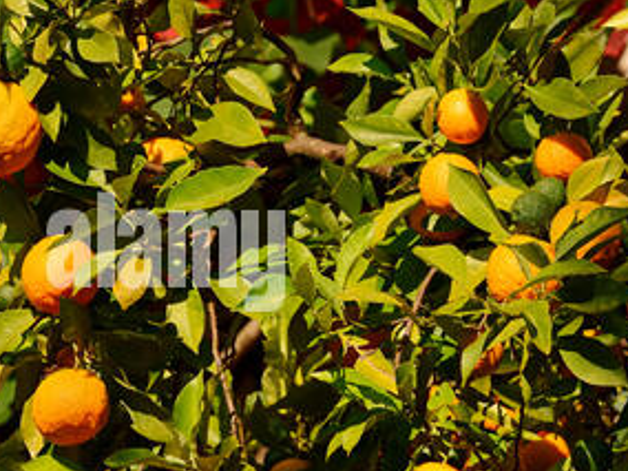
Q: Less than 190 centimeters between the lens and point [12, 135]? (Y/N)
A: Y
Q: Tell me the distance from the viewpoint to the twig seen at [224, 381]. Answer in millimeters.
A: Close to 1425 millimeters.
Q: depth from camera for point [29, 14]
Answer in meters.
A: Its depth is about 1.379 meters.
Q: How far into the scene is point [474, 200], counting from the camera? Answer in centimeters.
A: Somewhere near 134.7 centimeters.
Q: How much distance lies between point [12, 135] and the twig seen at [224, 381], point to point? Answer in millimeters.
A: I get 258 millimeters.
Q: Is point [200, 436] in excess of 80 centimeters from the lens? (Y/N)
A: Y
